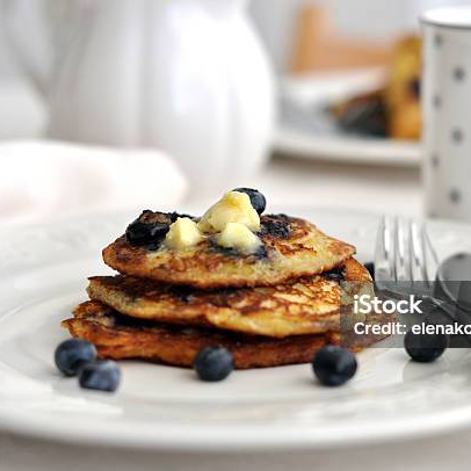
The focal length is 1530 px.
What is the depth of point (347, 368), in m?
0.458
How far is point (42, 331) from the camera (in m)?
0.510
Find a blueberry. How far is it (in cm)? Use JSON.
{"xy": [334, 366], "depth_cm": 45.7}
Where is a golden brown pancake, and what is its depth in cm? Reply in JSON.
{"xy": [185, 340], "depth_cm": 47.8}
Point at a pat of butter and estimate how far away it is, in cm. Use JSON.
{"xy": [230, 214], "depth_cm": 50.6}
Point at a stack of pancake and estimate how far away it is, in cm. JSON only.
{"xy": [223, 297], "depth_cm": 47.9}
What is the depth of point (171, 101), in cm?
71.0
